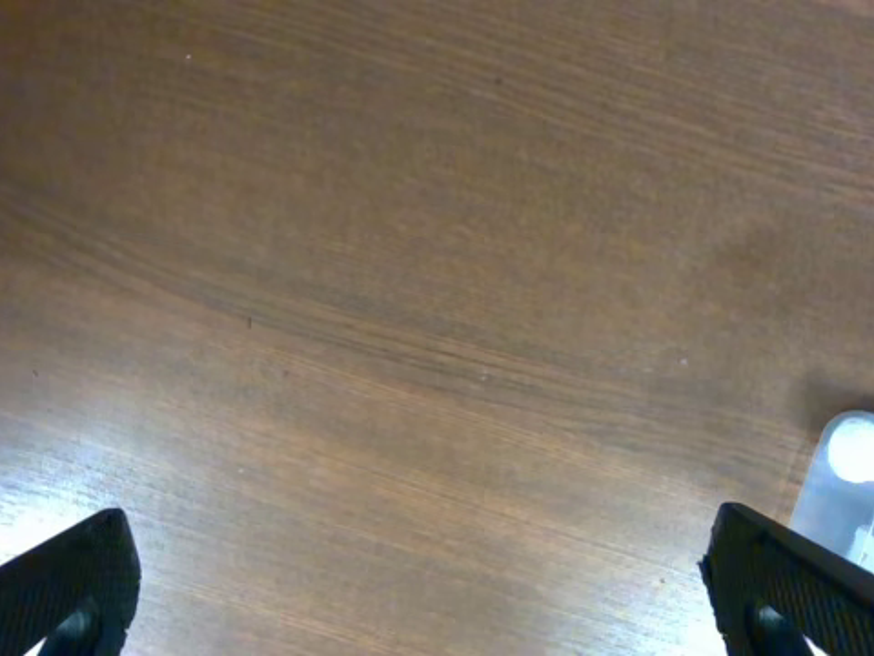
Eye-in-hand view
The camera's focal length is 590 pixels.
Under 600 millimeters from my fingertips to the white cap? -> yes
